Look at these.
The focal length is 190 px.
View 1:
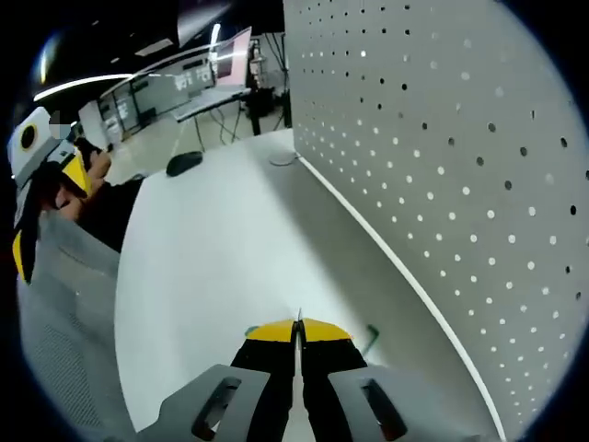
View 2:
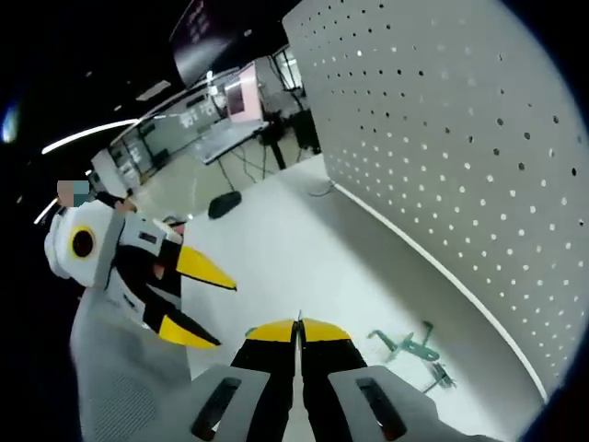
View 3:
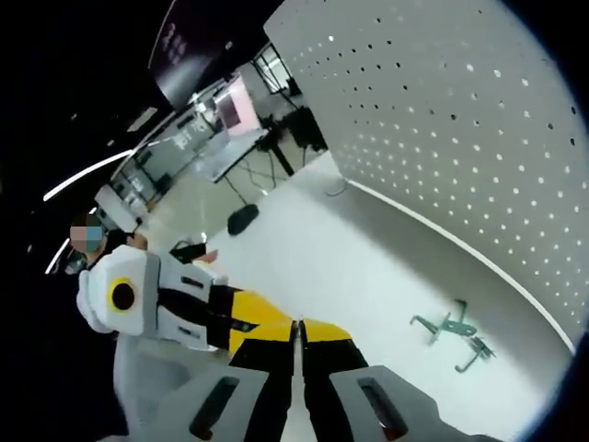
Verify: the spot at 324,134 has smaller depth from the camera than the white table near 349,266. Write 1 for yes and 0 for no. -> 0
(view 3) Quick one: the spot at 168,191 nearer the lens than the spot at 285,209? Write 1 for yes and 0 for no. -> 0
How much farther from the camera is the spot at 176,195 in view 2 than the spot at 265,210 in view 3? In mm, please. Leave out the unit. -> 2627
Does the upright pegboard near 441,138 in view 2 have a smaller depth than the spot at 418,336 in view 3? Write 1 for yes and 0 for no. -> 1
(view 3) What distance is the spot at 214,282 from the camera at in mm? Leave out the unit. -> 139
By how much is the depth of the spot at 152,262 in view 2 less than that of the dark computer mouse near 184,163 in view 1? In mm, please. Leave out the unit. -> 249
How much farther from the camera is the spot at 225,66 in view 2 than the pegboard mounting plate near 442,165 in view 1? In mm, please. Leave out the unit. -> 3433
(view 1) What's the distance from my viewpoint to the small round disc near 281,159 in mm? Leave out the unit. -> 375
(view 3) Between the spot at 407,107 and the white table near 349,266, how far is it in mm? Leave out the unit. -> 228
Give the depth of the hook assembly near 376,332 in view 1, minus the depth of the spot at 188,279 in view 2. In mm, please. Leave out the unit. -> -175
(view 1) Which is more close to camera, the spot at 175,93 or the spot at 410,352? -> spot at 410,352
